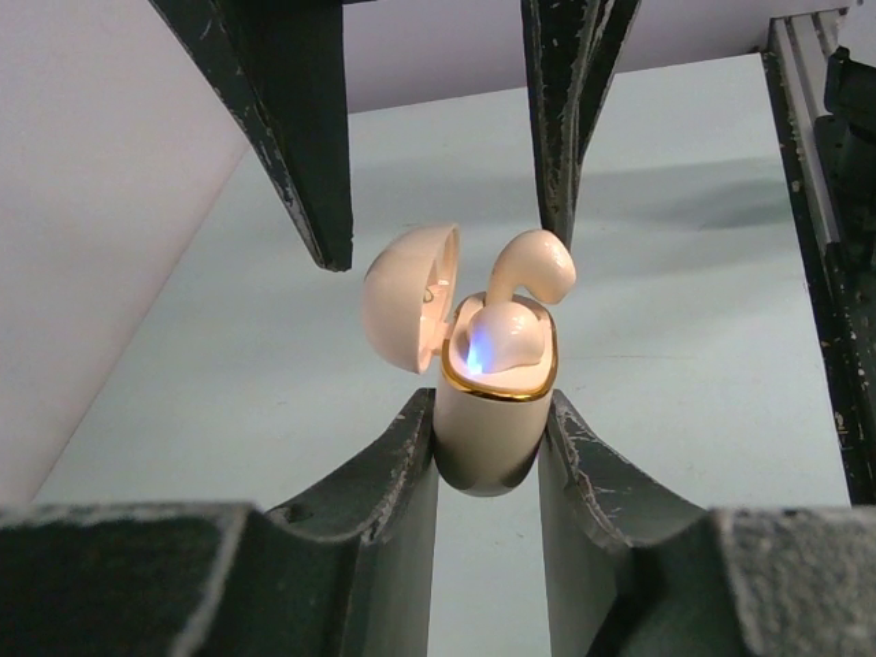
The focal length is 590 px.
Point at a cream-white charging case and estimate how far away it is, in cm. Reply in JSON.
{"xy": [490, 411], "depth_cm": 10.6}
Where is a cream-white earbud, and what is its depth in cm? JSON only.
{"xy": [534, 263], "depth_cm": 13.5}
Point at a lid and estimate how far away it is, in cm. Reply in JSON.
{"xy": [409, 279], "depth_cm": 10.8}
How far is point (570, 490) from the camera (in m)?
0.086
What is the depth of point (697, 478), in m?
0.417
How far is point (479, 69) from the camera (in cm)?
81.9
